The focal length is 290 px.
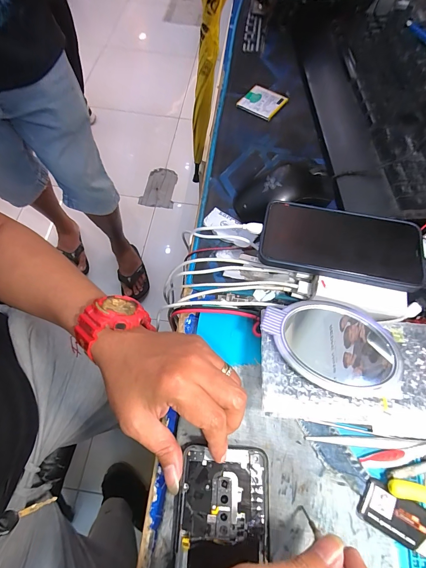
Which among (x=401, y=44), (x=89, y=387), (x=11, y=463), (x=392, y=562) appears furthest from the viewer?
(x=401, y=44)

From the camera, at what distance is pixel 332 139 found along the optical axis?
1.489 ft

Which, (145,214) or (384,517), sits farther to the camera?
(145,214)

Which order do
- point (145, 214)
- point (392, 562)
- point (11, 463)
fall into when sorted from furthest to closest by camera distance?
point (145, 214)
point (11, 463)
point (392, 562)

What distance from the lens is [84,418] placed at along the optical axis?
457mm

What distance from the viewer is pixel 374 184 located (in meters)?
0.373

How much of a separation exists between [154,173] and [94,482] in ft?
4.605

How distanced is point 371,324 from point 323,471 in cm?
13.6

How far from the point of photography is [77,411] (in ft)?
1.483

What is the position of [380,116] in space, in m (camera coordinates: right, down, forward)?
(0.234, -0.234, 0.430)

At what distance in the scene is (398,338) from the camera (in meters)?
0.266

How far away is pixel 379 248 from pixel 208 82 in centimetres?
94.9

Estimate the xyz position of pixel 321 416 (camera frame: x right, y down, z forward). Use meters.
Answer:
(0.089, 0.111, 0.231)

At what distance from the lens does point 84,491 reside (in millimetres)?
858

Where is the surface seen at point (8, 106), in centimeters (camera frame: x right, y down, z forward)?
(-44.2, -38.0, 63.7)

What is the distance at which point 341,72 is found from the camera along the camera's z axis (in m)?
0.499

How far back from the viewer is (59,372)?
1.474ft

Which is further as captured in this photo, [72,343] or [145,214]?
[145,214]

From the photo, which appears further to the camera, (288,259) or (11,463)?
(11,463)

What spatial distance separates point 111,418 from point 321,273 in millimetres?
415

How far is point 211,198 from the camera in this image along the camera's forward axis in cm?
38.9

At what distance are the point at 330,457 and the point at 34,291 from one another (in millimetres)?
335

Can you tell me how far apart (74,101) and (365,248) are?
2.276 feet
